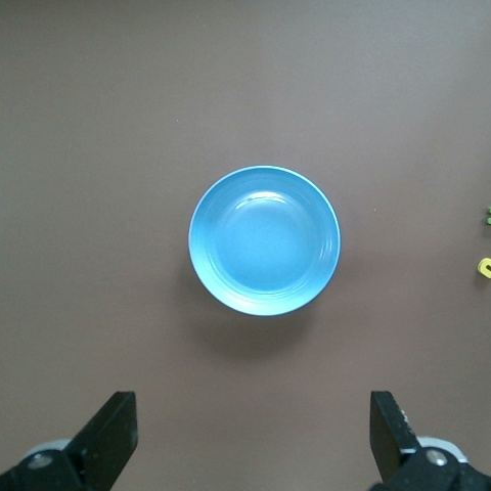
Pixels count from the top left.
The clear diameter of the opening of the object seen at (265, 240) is 19 cm.
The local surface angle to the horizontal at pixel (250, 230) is 0°.
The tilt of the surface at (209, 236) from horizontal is 25°.
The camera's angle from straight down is 9°.
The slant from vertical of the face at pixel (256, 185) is 67°.
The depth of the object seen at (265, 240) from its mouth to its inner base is 2 cm.
